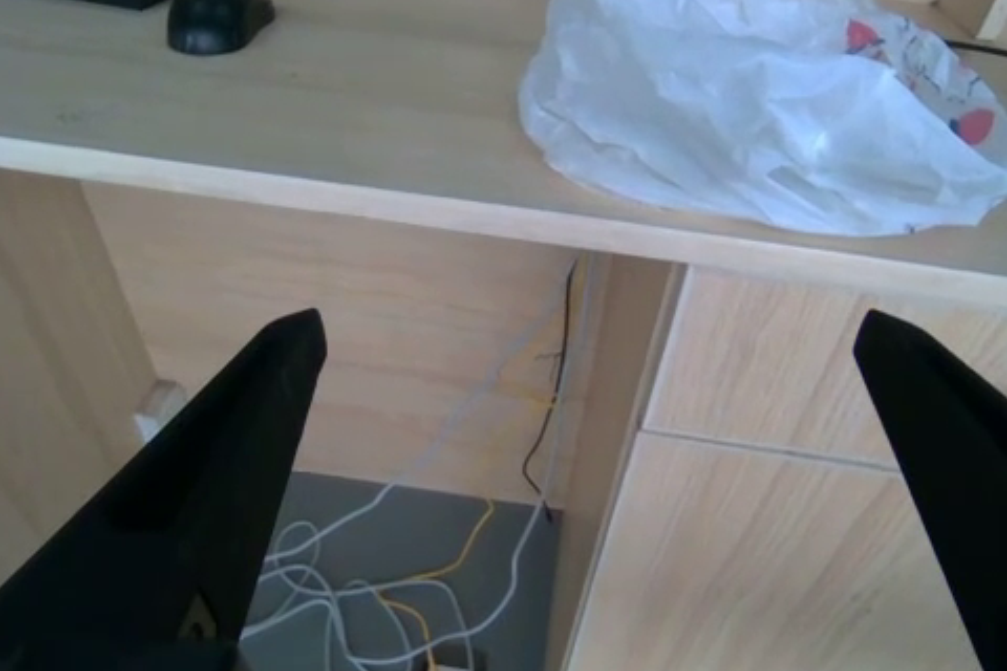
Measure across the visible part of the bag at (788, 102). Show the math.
True size ≈ 28.1 cm
Edges: (519, 102), (999, 102)
Size in the image = 999 − 519 = 480 px
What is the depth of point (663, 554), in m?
0.529
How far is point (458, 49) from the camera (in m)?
0.488
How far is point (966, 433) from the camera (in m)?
0.100
